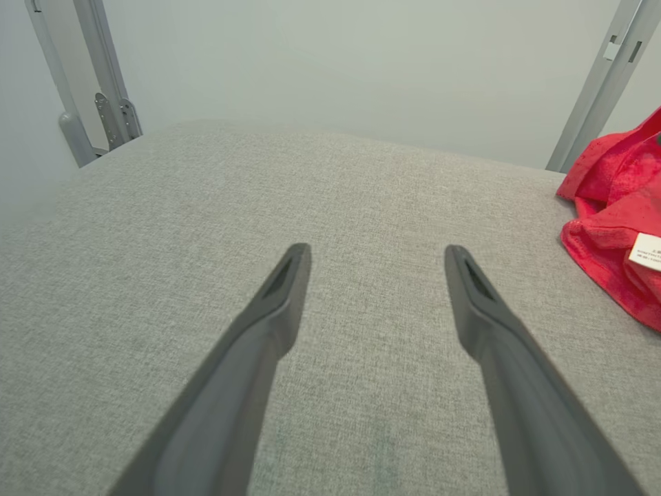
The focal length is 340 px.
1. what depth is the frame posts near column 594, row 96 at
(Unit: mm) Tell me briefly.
It's roughly 558 millimeters from the lens.
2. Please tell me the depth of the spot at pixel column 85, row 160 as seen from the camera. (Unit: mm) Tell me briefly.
Roughly 776 millimeters from the viewpoint.
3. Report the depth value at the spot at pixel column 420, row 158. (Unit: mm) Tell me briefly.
384 millimeters from the camera.
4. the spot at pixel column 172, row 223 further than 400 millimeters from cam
nope
